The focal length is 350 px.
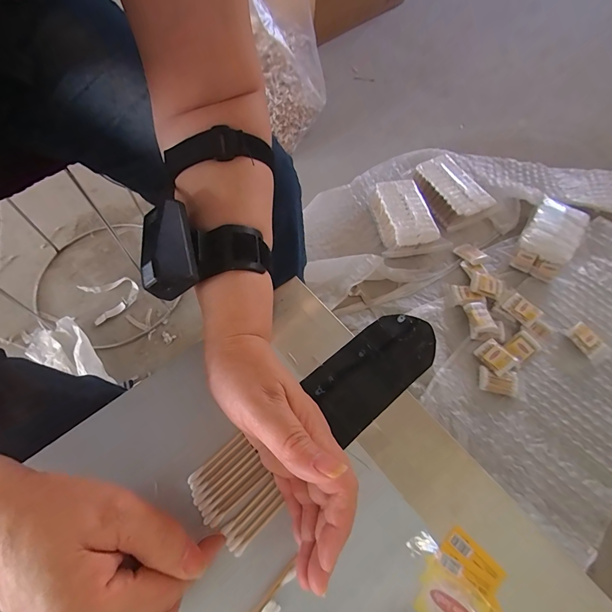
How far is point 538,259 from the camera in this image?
844mm

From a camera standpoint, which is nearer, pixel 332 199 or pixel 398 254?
pixel 398 254

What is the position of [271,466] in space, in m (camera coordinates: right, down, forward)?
(-0.024, 0.110, 0.242)

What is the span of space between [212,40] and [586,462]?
2.956ft

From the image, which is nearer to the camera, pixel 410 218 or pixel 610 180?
pixel 410 218

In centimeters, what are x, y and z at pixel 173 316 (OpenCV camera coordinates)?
(-30.6, 2.4, 81.0)

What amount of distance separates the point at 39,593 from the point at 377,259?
2.589 ft

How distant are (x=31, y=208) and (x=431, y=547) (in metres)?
1.13

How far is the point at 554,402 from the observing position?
29.27 inches

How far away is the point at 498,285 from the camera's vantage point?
0.84m

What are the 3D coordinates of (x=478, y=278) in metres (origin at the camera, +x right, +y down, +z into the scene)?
(0.417, -0.067, 0.852)

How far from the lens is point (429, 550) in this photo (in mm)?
234

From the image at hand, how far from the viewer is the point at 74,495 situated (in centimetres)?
18.5

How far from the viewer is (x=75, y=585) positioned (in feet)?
0.54

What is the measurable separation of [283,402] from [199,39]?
238 mm

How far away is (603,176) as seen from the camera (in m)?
1.02

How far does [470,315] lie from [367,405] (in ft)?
2.06

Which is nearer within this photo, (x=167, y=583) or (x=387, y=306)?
(x=167, y=583)

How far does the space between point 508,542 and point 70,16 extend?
1.979 feet

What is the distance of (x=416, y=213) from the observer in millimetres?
879

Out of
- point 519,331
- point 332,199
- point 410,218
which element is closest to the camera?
point 519,331

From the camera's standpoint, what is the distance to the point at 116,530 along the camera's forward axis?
178 mm

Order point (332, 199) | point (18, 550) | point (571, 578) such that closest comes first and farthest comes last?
point (18, 550)
point (571, 578)
point (332, 199)
